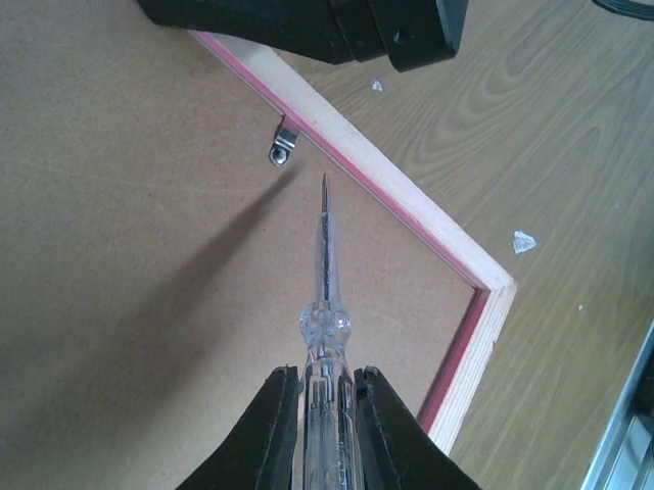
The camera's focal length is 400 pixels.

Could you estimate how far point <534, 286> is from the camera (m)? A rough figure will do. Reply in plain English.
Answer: 0.23 m from the camera.
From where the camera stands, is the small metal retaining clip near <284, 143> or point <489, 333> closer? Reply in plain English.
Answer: The closer one is the small metal retaining clip near <284, 143>.
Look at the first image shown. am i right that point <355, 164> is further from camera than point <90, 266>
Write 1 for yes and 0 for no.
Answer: 1
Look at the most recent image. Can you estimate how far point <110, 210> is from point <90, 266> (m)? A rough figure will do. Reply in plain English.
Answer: Estimated: 0.02 m.
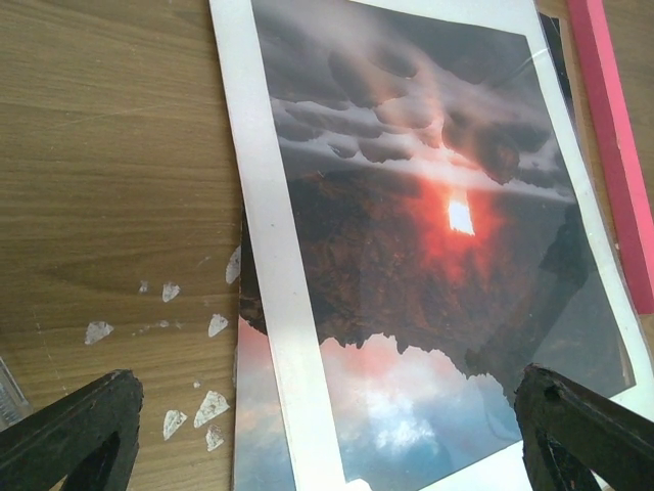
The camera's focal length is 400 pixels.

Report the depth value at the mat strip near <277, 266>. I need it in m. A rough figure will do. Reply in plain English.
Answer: 0.21 m.
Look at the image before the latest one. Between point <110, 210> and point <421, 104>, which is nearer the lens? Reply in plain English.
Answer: That's point <110, 210>.
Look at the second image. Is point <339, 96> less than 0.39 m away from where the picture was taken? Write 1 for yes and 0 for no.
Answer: 1
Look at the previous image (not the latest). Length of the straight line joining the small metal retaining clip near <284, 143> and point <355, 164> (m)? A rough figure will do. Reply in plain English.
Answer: Close to 0.03 m.
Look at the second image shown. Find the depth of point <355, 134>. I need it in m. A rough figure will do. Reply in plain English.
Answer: Its depth is about 0.25 m.
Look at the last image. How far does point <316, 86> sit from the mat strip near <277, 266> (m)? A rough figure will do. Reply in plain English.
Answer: Estimated: 0.12 m.
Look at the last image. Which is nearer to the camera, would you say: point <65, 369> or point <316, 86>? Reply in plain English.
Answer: Point <65, 369>, it seems.
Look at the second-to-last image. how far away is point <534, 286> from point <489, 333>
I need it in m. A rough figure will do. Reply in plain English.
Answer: Roughly 0.05 m in a straight line.
